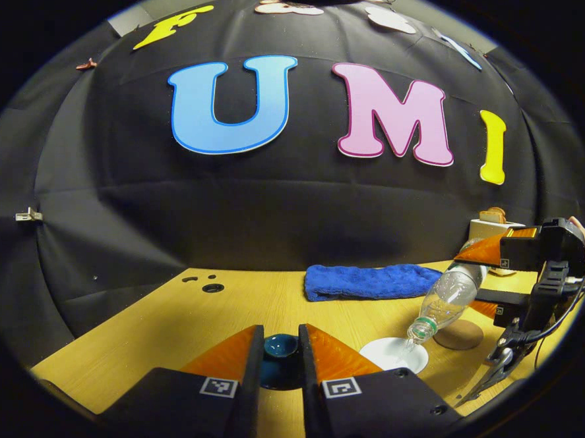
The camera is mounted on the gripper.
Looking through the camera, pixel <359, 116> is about 405 millimeters away.
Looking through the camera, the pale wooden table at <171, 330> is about 246 millimeters away.
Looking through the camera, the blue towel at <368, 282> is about 433 millimeters away.
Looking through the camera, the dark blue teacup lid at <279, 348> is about 111 millimeters away.
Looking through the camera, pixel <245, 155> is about 424 millimeters away.
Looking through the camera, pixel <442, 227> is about 480 millimeters away.
